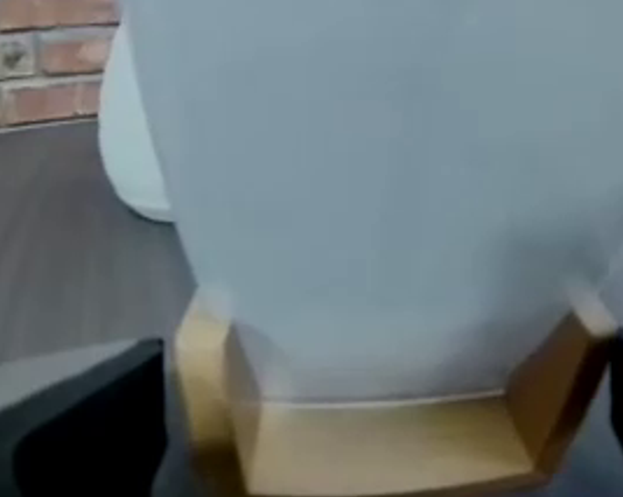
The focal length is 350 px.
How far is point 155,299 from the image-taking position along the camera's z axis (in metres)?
0.176

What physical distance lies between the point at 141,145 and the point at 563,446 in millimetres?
241

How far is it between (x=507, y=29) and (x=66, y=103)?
556 mm

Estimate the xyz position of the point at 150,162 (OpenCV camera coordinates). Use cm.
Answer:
(-9.6, -4.8, 20.0)

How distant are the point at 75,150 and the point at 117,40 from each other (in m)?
0.209

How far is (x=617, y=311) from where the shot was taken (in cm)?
15.2

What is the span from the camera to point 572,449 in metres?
0.101

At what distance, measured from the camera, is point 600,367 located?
0.271 feet

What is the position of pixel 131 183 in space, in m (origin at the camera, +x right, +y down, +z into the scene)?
(-0.111, -0.036, 0.208)

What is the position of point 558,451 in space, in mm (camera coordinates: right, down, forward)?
(77, 72, 95)

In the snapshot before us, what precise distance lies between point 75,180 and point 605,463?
38.1 centimetres

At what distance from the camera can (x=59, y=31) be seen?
1.208 feet

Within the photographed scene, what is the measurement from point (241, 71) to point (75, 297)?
0.576 ft

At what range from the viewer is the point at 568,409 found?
8.8 cm

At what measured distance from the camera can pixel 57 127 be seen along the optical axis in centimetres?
42.0

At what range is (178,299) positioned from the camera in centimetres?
17.6

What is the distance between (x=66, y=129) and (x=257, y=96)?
1.617ft

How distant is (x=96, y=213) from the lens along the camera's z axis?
0.786ft
